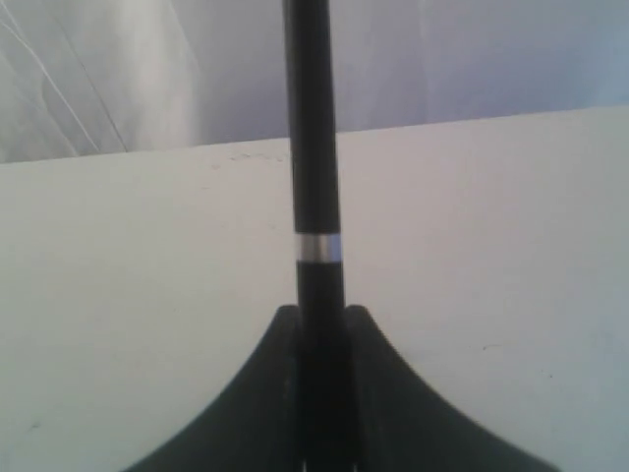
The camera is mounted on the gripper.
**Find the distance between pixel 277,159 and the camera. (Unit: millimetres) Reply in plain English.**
I'd say 492 mm.

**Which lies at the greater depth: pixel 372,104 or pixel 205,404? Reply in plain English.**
Farther: pixel 372,104

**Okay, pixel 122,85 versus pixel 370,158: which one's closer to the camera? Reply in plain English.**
Pretty sure it's pixel 370,158.

